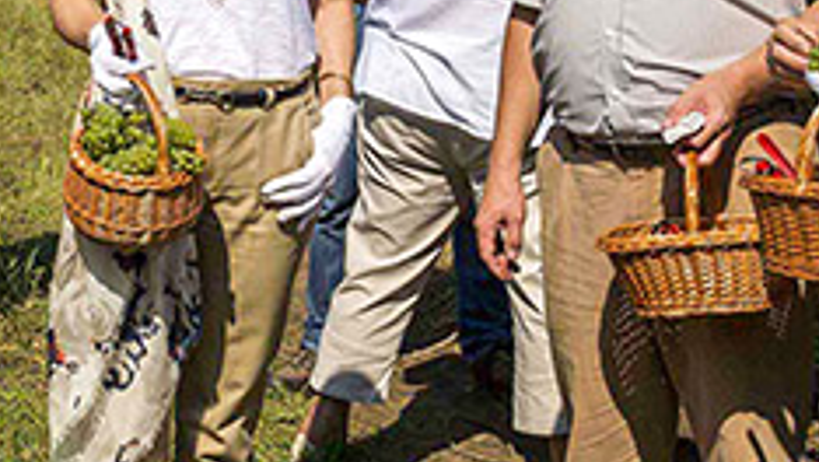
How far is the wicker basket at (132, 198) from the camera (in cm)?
285.7
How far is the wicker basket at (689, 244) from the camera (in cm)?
277.3
